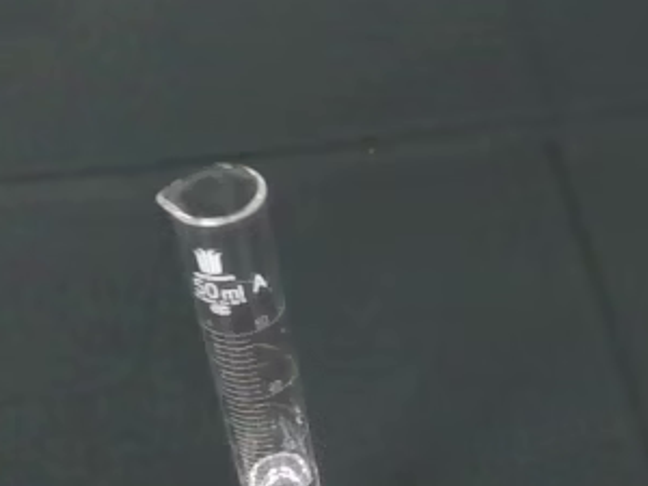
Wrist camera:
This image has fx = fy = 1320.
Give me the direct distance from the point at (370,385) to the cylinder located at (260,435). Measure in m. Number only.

0.154

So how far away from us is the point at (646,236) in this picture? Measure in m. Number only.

0.628

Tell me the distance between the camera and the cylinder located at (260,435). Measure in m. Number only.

0.428

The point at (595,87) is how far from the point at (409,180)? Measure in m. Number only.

0.129

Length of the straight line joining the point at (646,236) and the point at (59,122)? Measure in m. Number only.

0.335

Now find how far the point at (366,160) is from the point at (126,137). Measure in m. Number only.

0.136

